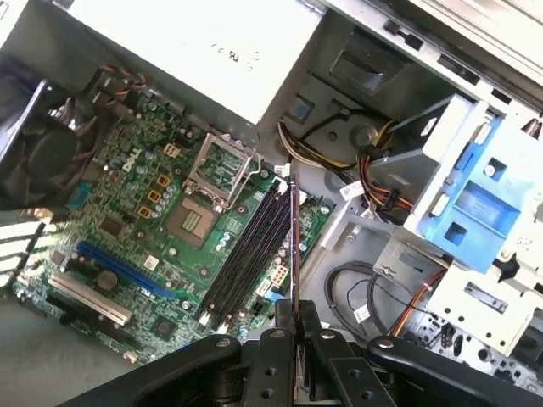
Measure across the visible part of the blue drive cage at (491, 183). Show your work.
True size ≈ 8.1 cm
Edges: (449, 253), (523, 132)
Size in the image = √((523 - 449)² + (253 - 132)²) = 142 px
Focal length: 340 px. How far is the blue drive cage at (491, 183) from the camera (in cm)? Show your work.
Distance from the camera = focal length · true size / size in the image = 340 · 8.1 / 142 = 19.4 cm
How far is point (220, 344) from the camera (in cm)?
10.5
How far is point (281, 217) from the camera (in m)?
0.338
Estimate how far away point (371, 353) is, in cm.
10.4
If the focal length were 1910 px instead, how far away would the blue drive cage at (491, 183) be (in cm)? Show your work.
Distance from the camera = focal length · true size / size in the image = 1910 · 8.1 / 142 = 109.0 cm
